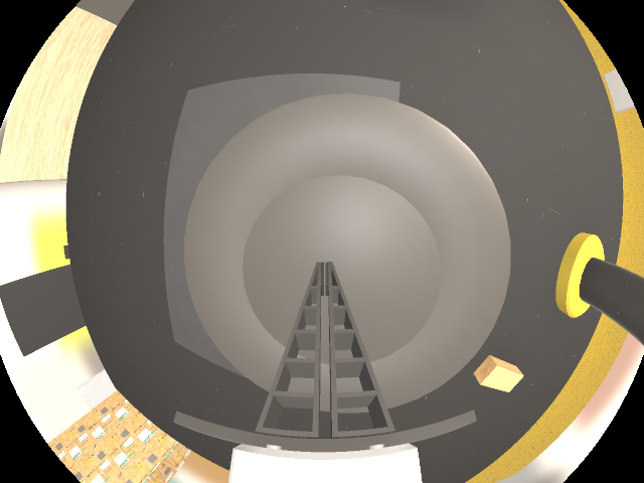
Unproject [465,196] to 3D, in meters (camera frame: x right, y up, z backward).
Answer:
(0.095, 0.030, -0.116)

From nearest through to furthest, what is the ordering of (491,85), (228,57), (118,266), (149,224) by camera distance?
1. (491,85)
2. (228,57)
3. (149,224)
4. (118,266)

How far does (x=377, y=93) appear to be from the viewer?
0.415 feet

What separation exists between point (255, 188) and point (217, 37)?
203 millimetres

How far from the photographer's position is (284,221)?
15.0 centimetres

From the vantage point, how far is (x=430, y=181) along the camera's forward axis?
0.122 meters

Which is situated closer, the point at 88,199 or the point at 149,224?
the point at 149,224

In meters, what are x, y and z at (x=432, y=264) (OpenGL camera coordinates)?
(0.078, -0.016, -0.135)

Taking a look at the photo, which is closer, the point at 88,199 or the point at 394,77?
the point at 394,77

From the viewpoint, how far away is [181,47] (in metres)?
0.147

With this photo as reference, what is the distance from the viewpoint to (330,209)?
143mm

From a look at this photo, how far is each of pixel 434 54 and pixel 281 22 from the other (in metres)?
0.147

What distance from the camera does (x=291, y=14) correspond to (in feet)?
0.402

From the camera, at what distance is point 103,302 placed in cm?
25.7

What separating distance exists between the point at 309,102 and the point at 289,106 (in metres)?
0.014

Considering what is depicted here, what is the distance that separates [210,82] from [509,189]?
0.285 meters

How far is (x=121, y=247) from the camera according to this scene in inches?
8.17
